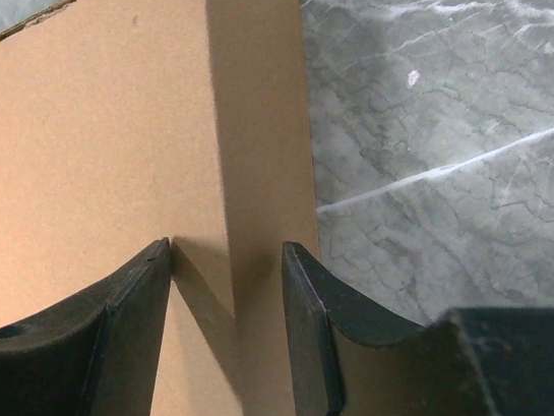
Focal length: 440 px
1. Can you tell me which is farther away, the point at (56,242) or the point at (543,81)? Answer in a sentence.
The farther one is the point at (56,242).
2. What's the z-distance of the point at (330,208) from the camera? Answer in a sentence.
It's 0.179 meters away.
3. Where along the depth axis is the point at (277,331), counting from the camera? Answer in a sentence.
The depth is 0.145 meters.
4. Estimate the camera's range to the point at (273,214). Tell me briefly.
0.150 meters from the camera.
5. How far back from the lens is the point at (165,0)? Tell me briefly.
Maybe 0.131 meters.
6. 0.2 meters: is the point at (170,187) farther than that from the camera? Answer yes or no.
no
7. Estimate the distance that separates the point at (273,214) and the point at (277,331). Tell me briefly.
~0.038 meters
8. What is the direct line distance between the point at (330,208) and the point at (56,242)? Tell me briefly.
Straight line: 0.114 meters.
